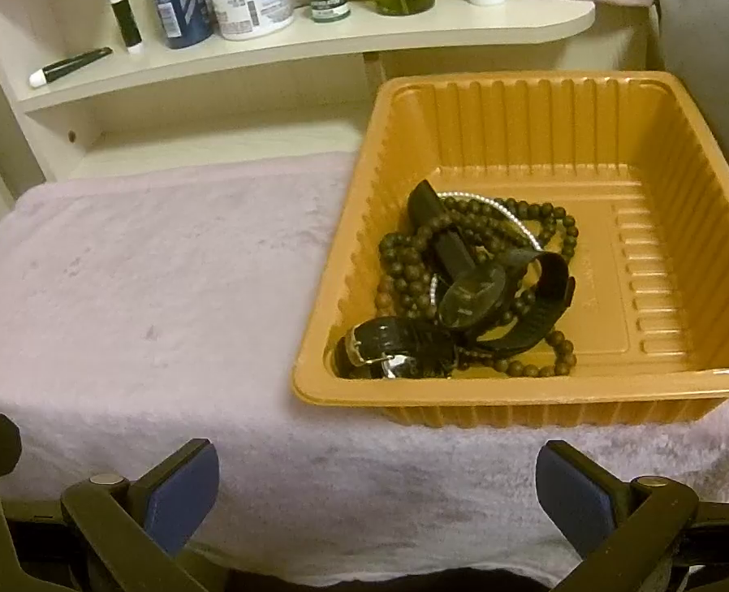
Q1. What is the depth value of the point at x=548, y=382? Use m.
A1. 0.227 m

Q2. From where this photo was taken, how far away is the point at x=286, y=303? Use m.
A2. 0.363 m

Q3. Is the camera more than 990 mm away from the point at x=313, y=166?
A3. nope

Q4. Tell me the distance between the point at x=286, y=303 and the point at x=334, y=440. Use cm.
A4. 9.8 cm

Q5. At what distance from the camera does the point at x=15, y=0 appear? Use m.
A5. 0.450 m

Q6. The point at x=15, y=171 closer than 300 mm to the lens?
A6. nope

